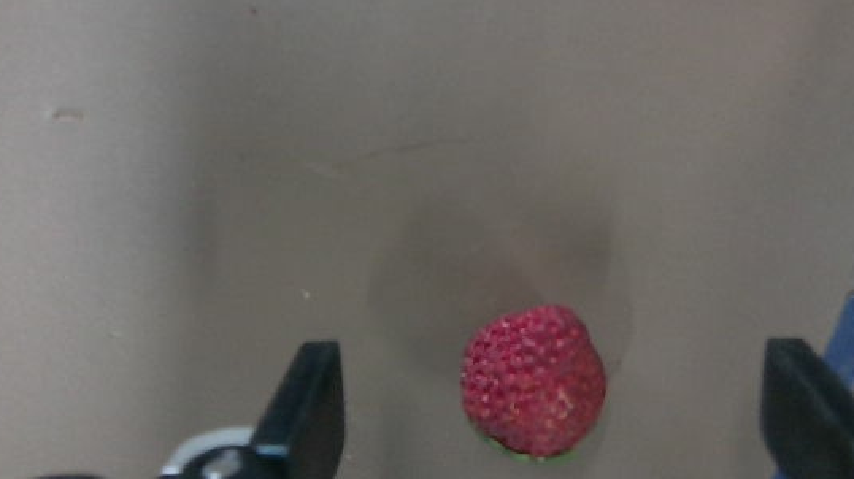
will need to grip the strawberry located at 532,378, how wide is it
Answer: 3.1 centimeters
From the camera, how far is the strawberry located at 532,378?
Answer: 15.3 centimeters
